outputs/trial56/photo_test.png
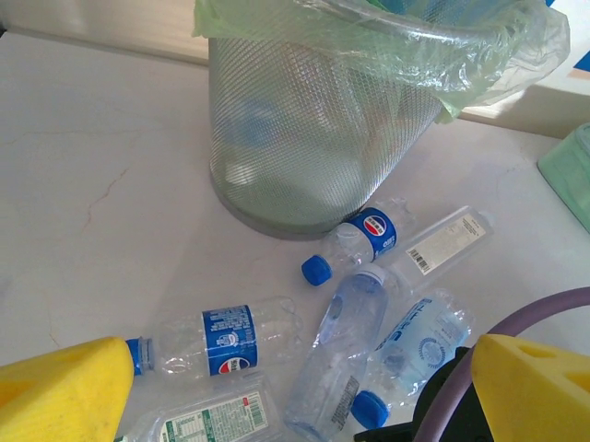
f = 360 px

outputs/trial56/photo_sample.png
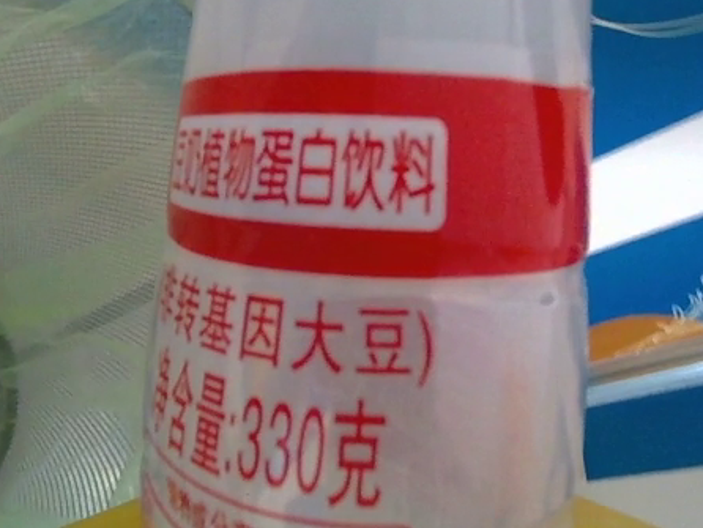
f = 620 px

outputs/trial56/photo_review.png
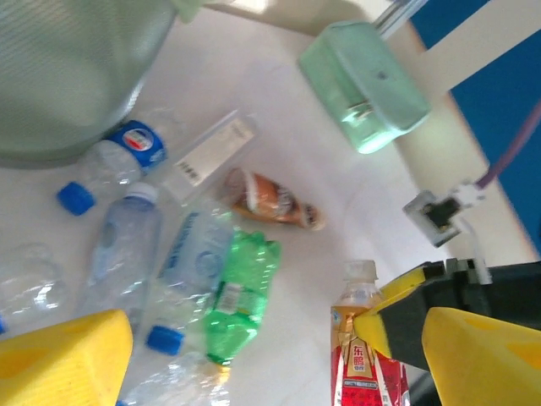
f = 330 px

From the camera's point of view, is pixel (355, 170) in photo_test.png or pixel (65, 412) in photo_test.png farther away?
pixel (355, 170) in photo_test.png
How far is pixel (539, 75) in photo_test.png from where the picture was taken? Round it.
~27 cm
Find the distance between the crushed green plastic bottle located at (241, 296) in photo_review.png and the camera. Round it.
~34 cm
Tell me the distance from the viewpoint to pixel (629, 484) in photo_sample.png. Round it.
~76 cm
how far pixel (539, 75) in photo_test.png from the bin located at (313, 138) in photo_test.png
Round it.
~17 cm
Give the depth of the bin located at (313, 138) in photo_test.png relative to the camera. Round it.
~29 cm
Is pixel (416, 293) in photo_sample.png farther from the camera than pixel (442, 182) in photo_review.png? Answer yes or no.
no
